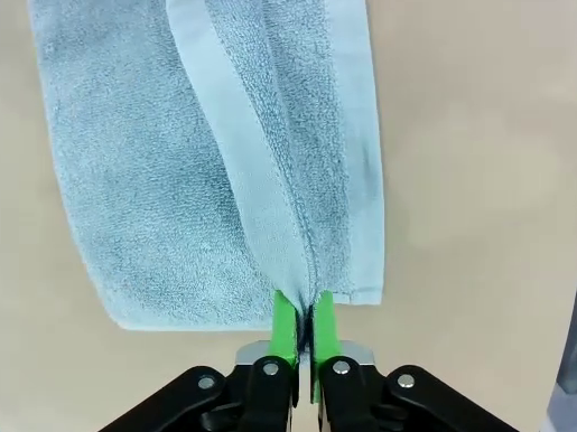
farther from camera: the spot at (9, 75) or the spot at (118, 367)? the spot at (118, 367)
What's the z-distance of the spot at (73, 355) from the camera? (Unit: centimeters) around 28.2 cm
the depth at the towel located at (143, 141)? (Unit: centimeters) around 20.7 cm
